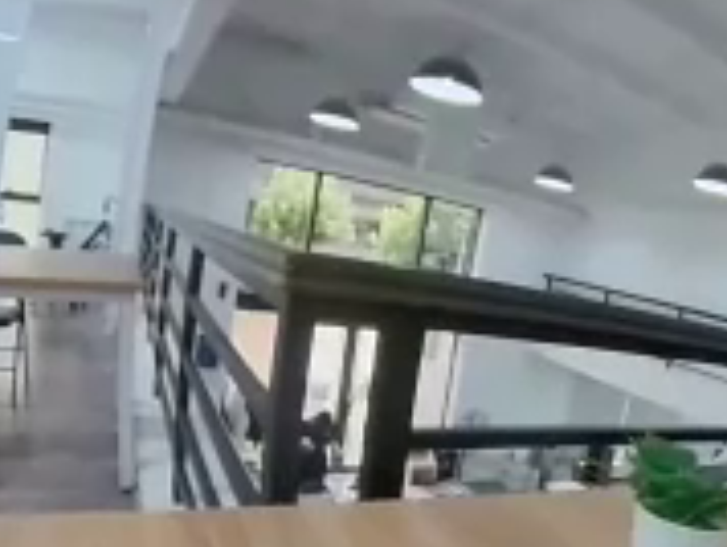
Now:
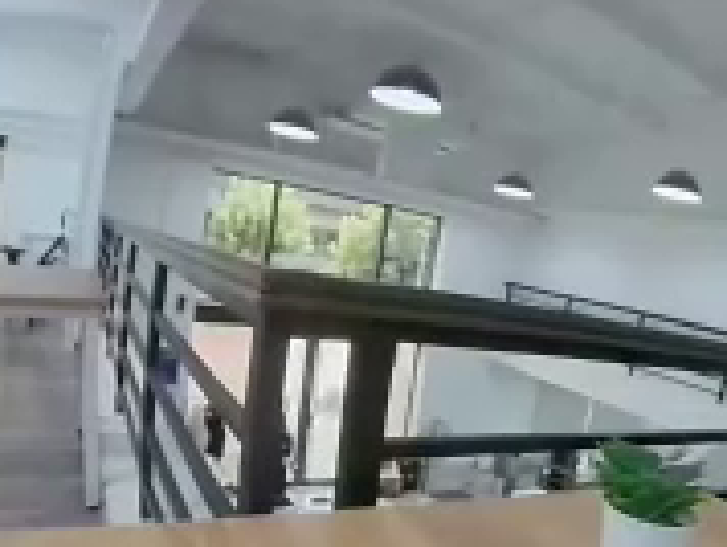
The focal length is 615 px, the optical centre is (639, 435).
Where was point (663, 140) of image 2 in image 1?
[706, 134]
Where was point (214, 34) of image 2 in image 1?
[254, 23]
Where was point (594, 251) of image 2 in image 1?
[635, 244]
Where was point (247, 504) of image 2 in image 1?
[270, 491]
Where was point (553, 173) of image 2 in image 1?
[594, 165]
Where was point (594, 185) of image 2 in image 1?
[635, 178]
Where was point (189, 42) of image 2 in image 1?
[230, 31]
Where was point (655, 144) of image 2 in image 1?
[698, 138]
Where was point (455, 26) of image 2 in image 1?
[496, 16]
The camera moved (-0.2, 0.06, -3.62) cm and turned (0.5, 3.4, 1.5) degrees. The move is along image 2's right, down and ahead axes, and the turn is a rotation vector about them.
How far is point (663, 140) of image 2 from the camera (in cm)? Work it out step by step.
Same point in image 1: (706, 134)
Lens distortion: too large to triangulate
Estimated depth: about 628.0 cm
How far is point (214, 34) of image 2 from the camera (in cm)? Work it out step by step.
Same point in image 1: (254, 23)
Lens distortion: too large to triangulate
Estimated depth: about 465.9 cm
